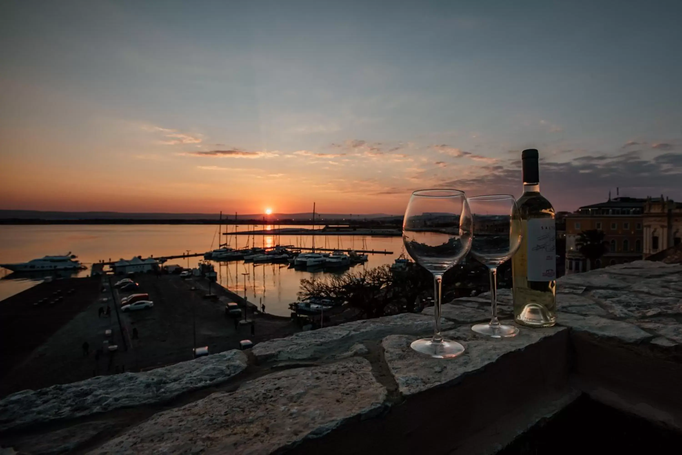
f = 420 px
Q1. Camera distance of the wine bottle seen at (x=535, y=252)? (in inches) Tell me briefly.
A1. The distance from the camera to the wine bottle seen at (x=535, y=252) is 26.7in.

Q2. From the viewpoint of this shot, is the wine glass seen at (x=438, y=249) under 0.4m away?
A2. Nope

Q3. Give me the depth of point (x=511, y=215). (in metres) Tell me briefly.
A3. Point (x=511, y=215) is at a depth of 0.672m.

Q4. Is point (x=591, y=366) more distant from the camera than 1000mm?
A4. Nope

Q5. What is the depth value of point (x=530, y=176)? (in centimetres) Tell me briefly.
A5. Along the camera's viewing axis, point (x=530, y=176) is 68.6cm out.

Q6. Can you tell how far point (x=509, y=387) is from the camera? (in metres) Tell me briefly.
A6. Along the camera's viewing axis, point (x=509, y=387) is 0.643m out.

